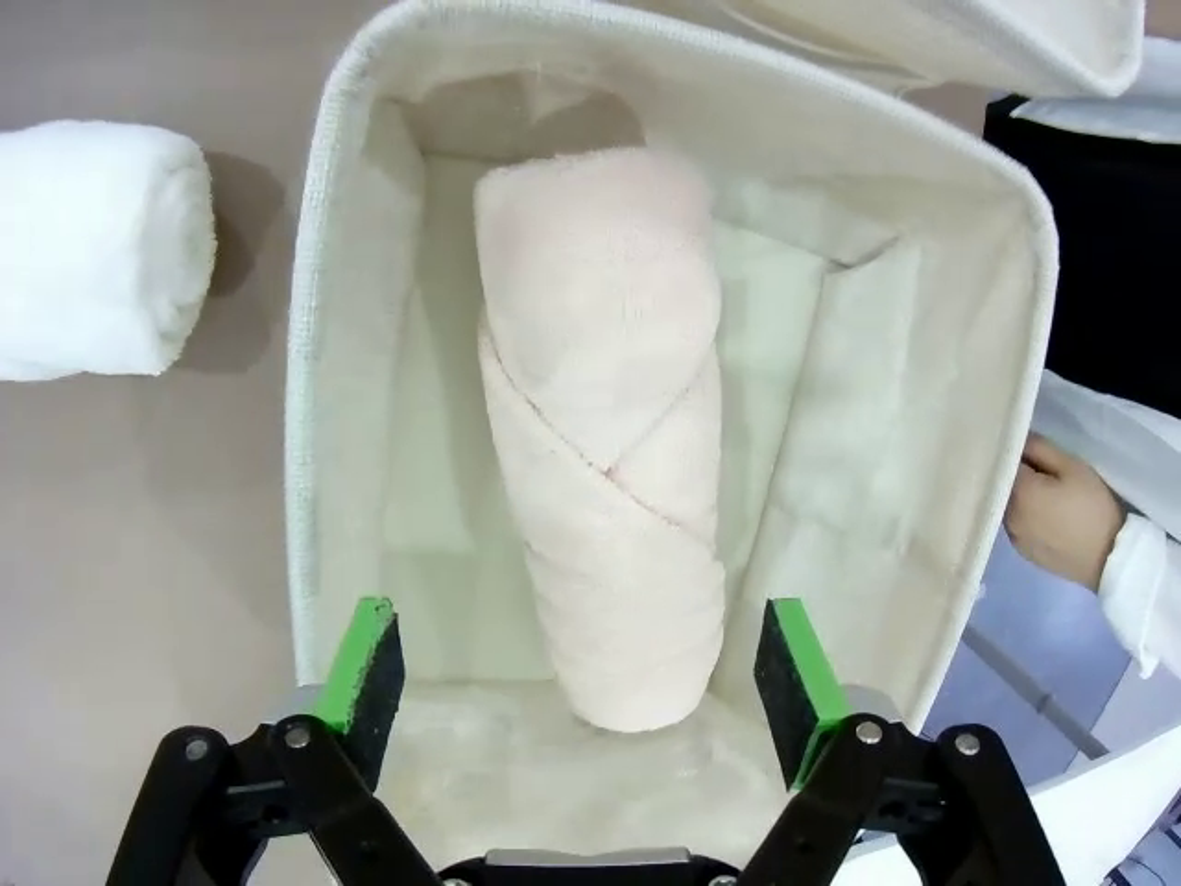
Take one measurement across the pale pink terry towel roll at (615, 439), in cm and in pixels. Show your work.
Actual size ≈ 7.3 cm
Endpoints: (495, 443), (719, 436)
Size in the image = √((719 - 495)² + (443 - 436)²) = 224 px
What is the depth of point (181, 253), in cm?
17.2
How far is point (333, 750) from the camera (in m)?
0.09
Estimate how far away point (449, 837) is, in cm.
22.6
